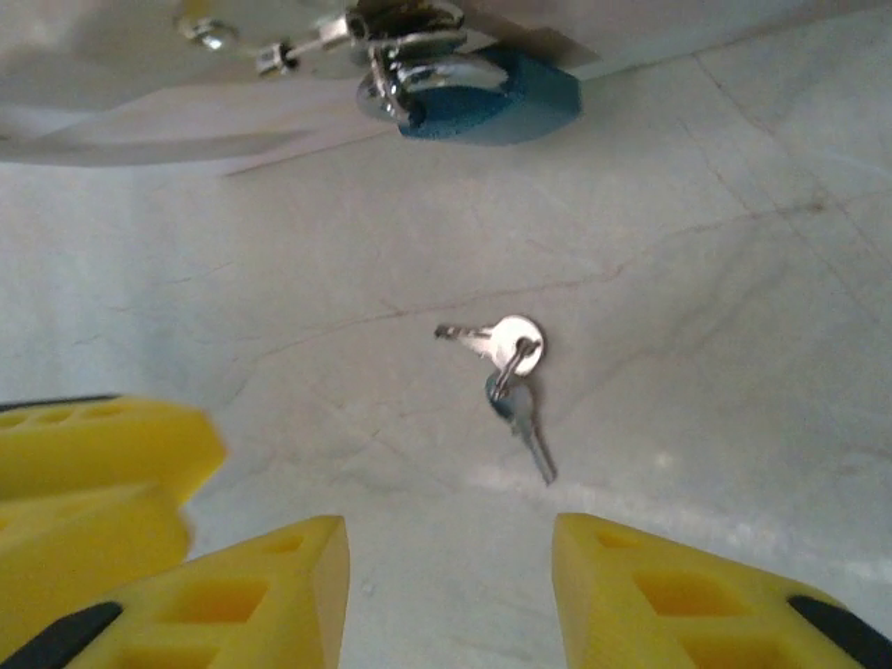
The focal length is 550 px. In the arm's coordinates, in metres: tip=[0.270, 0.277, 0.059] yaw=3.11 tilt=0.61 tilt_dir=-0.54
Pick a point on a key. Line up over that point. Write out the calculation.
Key: pixel (516, 407)
Spot straight below the gripper: (551, 449)
Offset right in the image ≈ -0.009 m
Offset up in the image ≈ 0.010 m
Image right, in the arm's axes = (cos(yaw), sin(yaw)) = (cos(3.11), sin(3.11)) = (-1.000, 0.032)
Image up, in the arm's axes = (-sin(yaw), cos(yaw)) = (-0.032, -1.000)
Move = offset right · image right + offset up · image up = -0.009 · (-1.000, 0.032) + 0.010 · (-0.032, -1.000) = (0.009, -0.010) m
Target = tip + move = (0.270, 0.277) + (0.009, -0.010) = (0.279, 0.267) m
Length of the move = √(0.009² + (-0.010)²) = 0.013 m
Already lined up (within 0.02 m)? 0.013 < 0.02, so yes
